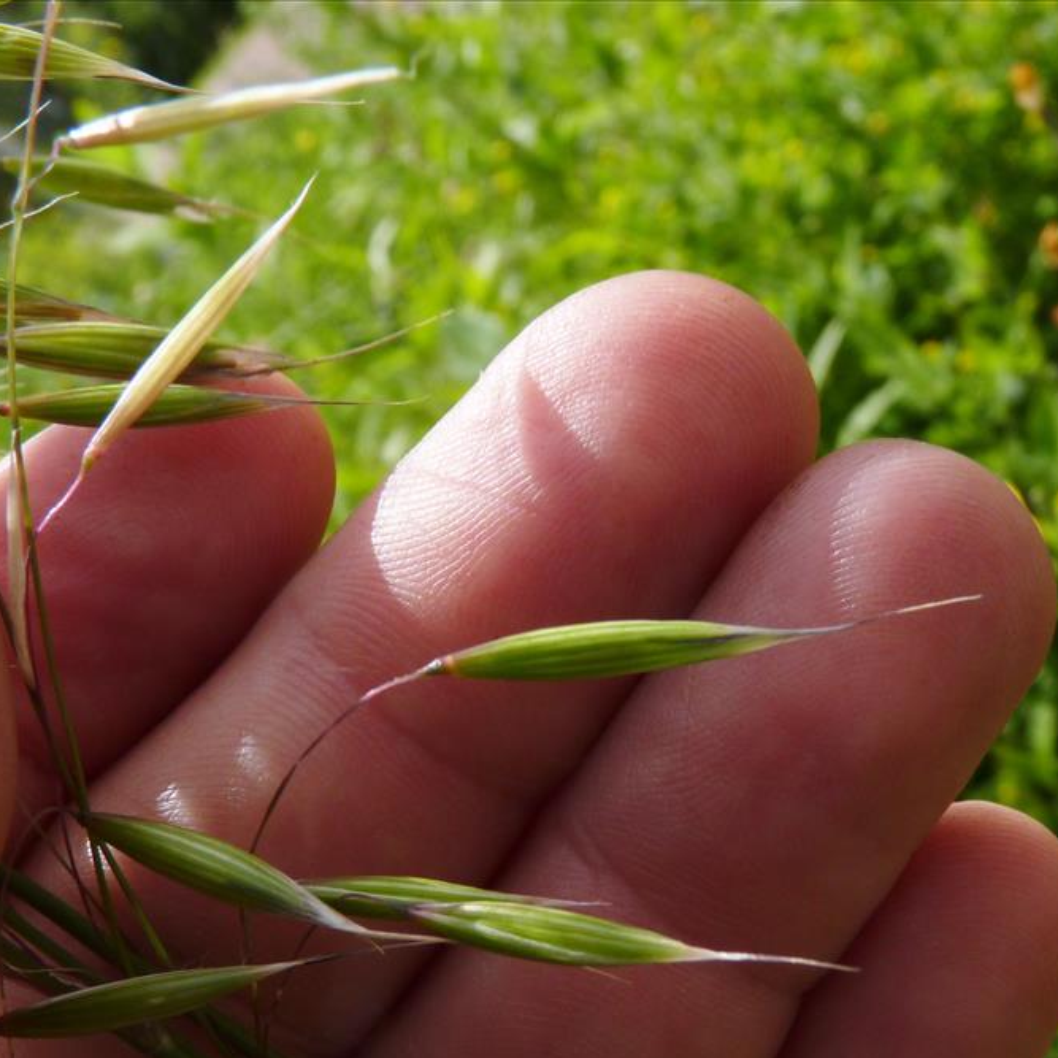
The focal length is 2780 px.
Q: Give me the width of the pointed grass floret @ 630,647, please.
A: It's about 0.3 centimeters across.
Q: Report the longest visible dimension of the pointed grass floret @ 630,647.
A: I'd guess 3.1 centimeters.
